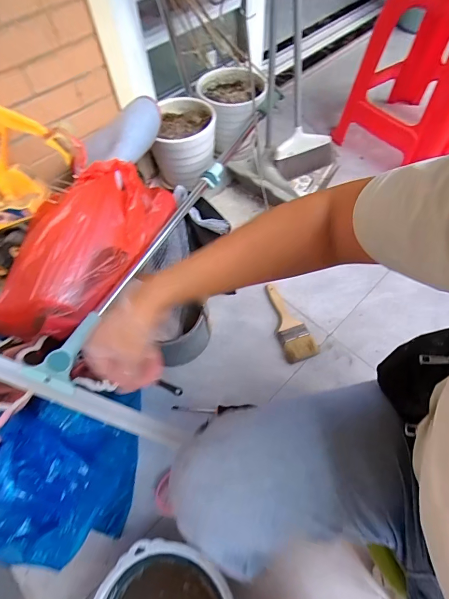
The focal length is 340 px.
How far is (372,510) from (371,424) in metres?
0.082

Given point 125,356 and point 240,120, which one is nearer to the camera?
point 125,356

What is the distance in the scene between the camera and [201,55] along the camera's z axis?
102.2 centimetres

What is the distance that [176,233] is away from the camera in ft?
2.763

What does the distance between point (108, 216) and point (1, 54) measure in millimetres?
439

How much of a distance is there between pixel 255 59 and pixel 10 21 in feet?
3.162

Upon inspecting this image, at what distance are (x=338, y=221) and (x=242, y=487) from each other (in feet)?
0.801

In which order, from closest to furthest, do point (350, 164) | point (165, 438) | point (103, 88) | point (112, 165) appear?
point (165, 438)
point (112, 165)
point (103, 88)
point (350, 164)

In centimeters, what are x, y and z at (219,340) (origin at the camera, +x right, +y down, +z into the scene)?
(-1.2, 10.0, 83.1)

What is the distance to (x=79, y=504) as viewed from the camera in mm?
493

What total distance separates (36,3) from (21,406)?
0.764 m

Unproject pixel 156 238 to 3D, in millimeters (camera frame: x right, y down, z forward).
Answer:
(-141, -125, 699)

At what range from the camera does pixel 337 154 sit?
114.7 centimetres

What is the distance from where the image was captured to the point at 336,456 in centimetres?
32.9

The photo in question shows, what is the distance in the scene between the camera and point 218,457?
30.1 cm

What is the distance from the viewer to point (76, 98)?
32.58 inches

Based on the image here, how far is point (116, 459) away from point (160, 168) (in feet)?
2.897

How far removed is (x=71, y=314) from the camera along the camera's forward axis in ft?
1.774

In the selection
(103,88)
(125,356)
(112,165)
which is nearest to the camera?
(125,356)

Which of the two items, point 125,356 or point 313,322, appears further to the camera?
point 313,322

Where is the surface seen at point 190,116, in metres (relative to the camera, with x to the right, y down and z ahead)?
(-0.101, -0.545, 1.010)

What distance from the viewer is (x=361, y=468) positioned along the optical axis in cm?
34.0

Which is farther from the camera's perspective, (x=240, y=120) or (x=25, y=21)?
(x=240, y=120)
